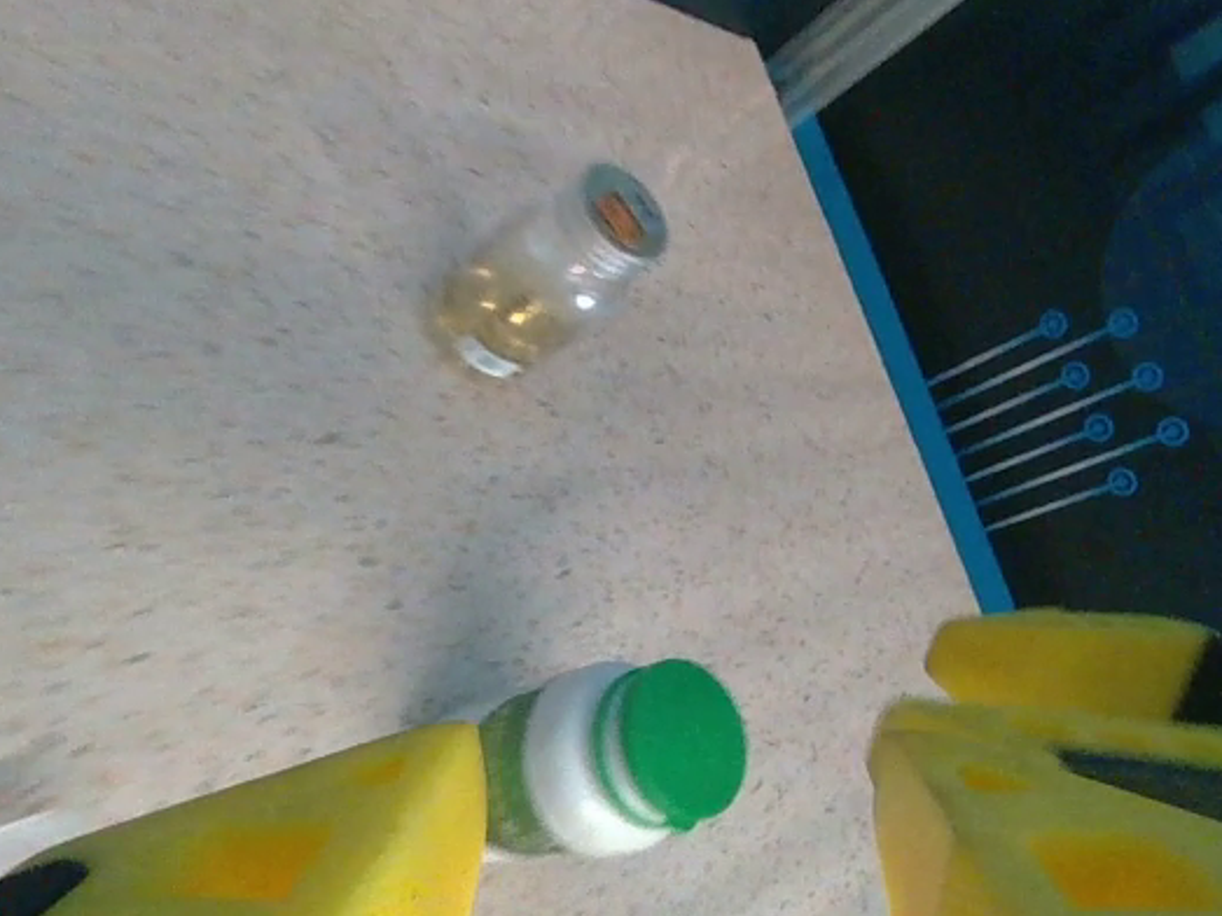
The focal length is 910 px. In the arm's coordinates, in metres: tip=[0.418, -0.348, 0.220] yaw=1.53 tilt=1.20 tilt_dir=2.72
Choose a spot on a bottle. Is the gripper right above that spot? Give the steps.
Bottle: pixel (620, 760)
Going straight down, the gripper lands at: (105, 911)
Gap right in the picture ≈ 0.076 m
Gap up in the picture ≈ 0.032 m
Picture right, in the arm's axes = (cos(yaw), sin(yaw)) = (cos(1.53), sin(1.53)) = (0.041, 0.999)
Picture up, in the arm's axes = (-sin(yaw), cos(yaw)) = (-0.999, 0.041)
Move = gap right · picture right + gap up · picture up = 0.076 · (0.041, 0.999) + 0.032 · (-0.999, 0.041) = (-0.029, 0.077) m
New position = tip + move = (0.418, -0.348) + (-0.029, 0.077) = (0.389, -0.271) m
Distance to move = √((-0.029)² + 0.077²) = 0.082 m
Lined up (within 0.02 m)? 0.082 ≥ 0.02, so no
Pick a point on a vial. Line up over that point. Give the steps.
Vial: pixel (538, 286)
Going straight down, the gripper lands at: (105, 911)
Gap right in the picture ≈ 0.059 m
Gap up in the picture ≈ 0.196 m
Picture right, in the arm's axes = (cos(yaw), sin(yaw)) = (cos(1.53), sin(1.53)) = (0.041, 0.999)
Picture up, in the arm's axes = (-sin(yaw), cos(yaw)) = (-0.999, 0.041)
Move = gap right · picture right + gap up · picture up = 0.059 · (0.041, 0.999) + 0.196 · (-0.999, 0.041) = (-0.193, 0.067) m
New position = tip + move = (0.418, -0.348) + (-0.193, 0.067) = (0.225, -0.281) m
Distance to move = √((-0.193)² + 0.067²) = 0.204 m
Already lined up (within 0.02 m)? 0.204 ≥ 0.02, so no
